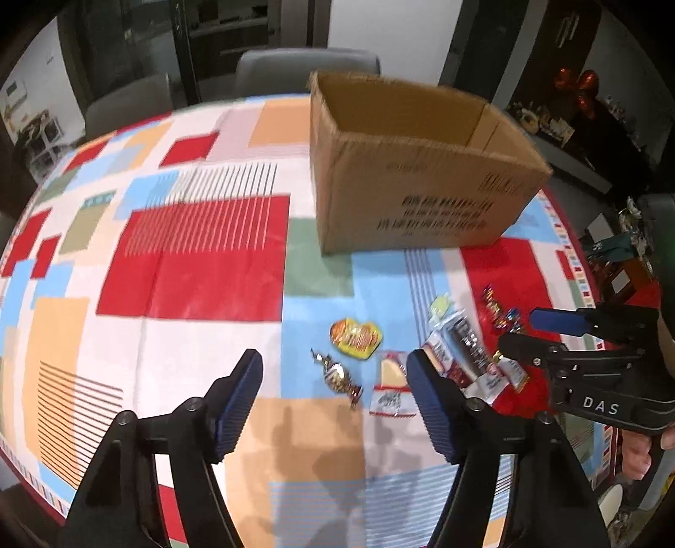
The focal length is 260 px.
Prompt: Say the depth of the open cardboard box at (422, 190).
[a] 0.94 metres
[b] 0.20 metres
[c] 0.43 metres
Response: b

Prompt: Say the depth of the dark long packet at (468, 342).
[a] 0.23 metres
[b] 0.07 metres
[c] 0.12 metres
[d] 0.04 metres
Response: a

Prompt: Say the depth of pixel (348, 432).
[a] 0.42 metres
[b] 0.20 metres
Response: b

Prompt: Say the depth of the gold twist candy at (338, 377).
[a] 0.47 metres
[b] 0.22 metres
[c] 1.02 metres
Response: b

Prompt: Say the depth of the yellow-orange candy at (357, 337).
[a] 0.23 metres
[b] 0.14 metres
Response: a

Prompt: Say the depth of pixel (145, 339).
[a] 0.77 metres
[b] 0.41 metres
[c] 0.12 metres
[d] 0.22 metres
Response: d

